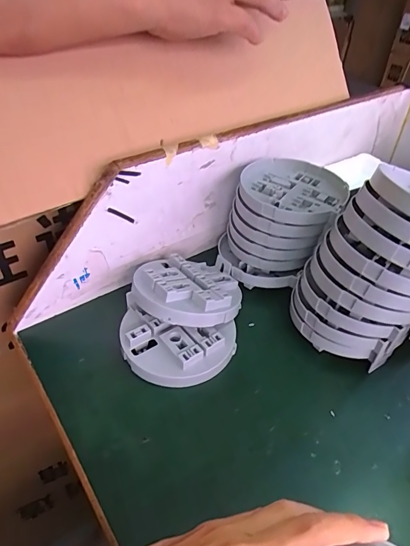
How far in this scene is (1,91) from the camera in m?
0.342

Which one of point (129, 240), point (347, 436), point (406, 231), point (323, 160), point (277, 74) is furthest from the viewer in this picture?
point (323, 160)

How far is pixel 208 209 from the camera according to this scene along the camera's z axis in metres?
0.430

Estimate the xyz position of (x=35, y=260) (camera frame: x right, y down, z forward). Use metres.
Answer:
(-0.183, -0.014, 0.427)

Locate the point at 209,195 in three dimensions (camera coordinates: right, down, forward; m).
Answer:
(0.005, -0.083, 0.418)

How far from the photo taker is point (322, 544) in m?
0.219

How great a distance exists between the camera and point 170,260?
15.91 inches

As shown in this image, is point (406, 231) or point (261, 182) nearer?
point (406, 231)

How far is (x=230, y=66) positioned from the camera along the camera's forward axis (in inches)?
16.25

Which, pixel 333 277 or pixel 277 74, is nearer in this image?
pixel 333 277

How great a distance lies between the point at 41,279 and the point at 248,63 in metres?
0.303

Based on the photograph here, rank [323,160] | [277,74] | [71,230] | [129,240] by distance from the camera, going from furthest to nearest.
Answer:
1. [323,160]
2. [277,74]
3. [129,240]
4. [71,230]

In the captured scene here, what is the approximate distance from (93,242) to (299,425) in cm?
23.6

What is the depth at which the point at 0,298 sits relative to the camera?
422 mm

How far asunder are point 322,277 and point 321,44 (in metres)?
0.297

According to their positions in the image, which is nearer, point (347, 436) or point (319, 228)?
point (347, 436)

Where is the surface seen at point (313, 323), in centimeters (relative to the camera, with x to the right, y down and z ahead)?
(9.5, 4.5, 34.5)

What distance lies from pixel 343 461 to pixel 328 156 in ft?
1.232

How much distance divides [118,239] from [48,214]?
8.8cm

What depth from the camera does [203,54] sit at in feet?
1.301

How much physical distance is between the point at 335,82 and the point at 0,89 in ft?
1.305

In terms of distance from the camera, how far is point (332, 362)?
359 mm

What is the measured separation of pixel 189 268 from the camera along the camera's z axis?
1.302 ft
